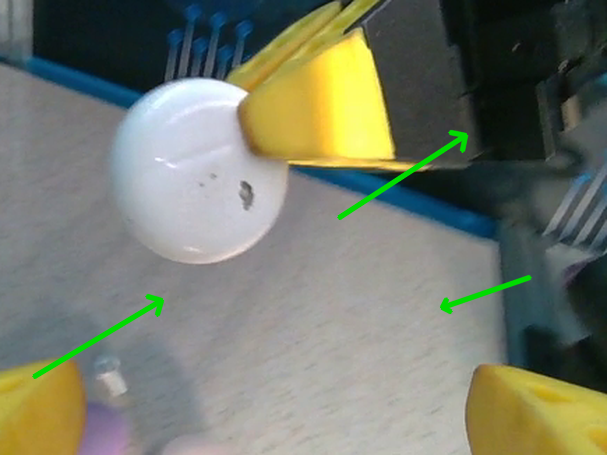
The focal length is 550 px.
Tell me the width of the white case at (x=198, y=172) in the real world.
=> I'd put it at 0.036 meters.
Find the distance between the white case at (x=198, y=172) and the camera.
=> Looks like 0.136 meters.
